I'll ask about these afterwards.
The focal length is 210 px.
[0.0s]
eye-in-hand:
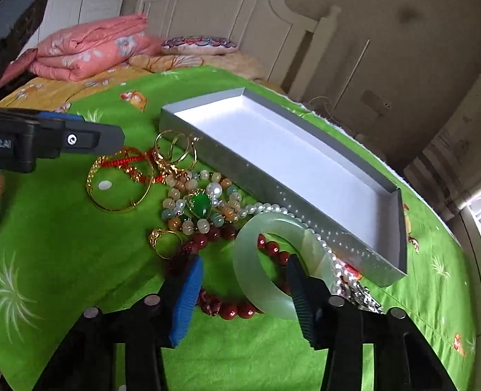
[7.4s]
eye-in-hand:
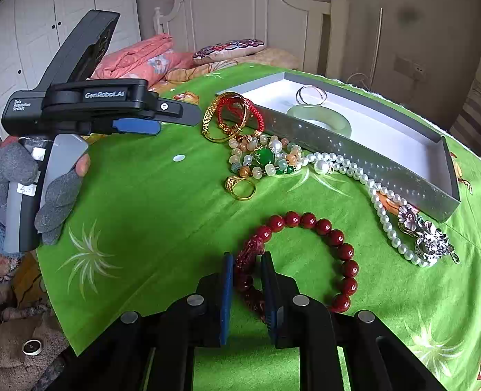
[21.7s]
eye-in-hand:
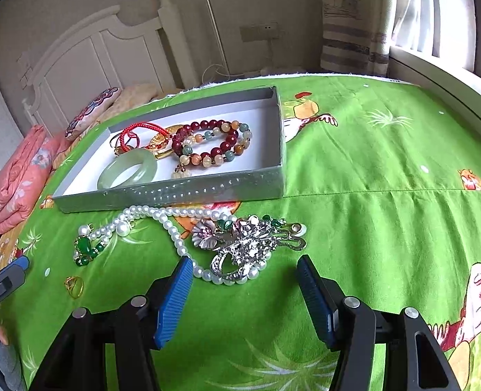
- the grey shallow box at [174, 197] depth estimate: 170 mm
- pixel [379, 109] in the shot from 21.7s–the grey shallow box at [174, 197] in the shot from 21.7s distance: 281 mm
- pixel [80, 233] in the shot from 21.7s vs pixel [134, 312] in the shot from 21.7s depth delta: 111 mm
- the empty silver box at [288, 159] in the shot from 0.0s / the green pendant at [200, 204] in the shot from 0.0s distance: 137 mm
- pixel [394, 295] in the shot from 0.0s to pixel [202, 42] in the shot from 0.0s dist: 1041 mm
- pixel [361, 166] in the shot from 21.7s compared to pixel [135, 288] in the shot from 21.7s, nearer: Pixel [135, 288] in the shot from 21.7s
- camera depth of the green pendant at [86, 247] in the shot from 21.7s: 161 mm
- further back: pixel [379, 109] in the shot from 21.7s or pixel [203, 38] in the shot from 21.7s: Pixel [203, 38] in the shot from 21.7s
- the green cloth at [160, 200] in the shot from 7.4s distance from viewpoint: 169 mm
